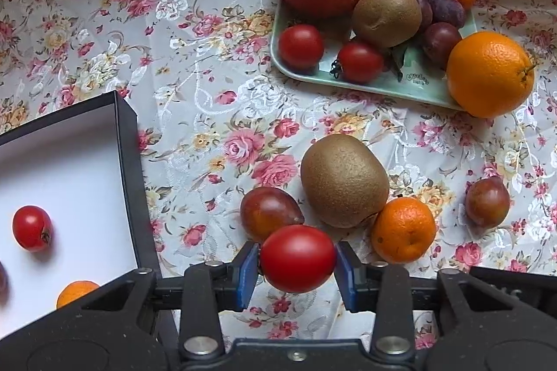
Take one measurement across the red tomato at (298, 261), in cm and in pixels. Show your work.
True size ≈ 3.0 cm
Edges: (298, 224), (298, 293)
Size in the image = 293 − 224 = 69 px
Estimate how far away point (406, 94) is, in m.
0.237
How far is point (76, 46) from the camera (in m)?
0.230
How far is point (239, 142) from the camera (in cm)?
21.9
